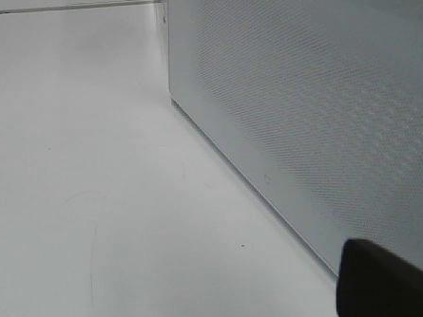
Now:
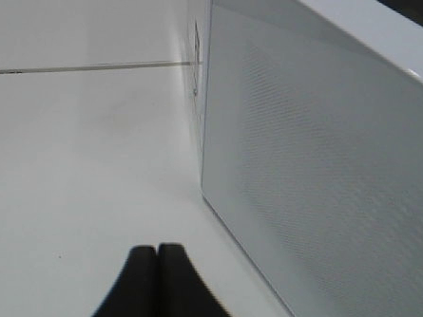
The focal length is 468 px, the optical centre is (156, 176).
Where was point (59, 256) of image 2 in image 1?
[49, 150]
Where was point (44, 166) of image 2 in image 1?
[32, 84]
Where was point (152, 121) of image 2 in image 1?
[127, 47]
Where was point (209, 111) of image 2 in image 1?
[171, 13]
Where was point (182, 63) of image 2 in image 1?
[154, 1]
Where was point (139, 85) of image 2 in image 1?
[115, 20]
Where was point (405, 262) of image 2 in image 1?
[311, 84]
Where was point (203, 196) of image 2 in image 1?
[172, 99]
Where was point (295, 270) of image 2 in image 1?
[243, 135]
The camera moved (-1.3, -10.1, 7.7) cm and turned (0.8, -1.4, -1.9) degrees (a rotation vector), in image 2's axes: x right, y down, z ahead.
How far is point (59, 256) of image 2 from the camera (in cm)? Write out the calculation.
In image 1: (49, 150)
Lens distortion: small
Without the rotation = (49, 150) rotated by (-0.8, 1.4, 1.9) degrees = (62, 153)
Shift in y = 153 - 256 = -103 px
Pixels from centre = 153 - 176 = -23 px
Depth = (focal length * move down - pixels from centre * move ahead) / shift = (468 * (-10.1) - (-23) * 7.7) / (-103) = (-4726.8 - (-177.1)) / (-103) = -4549.7 / (-103) = 44.2 cm
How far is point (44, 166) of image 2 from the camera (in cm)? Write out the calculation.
In image 1: (32, 84)
Lens distortion: small
Without the rotation = (32, 84) rotated by (-0.8, 1.4, 1.9) degrees = (47, 87)
Shift in y = 87 - 166 = -79 px
Pixels from centre = 87 - 176 = -89 px
Depth = (focal length * move down - pixels from centre * move ahead) / shift = (468 * (-10.1) - (-89) * 7.7) / (-79) = (-4726.8 - (-685.3)) / (-79) = -4041.5 / (-79) = 51.2 cm
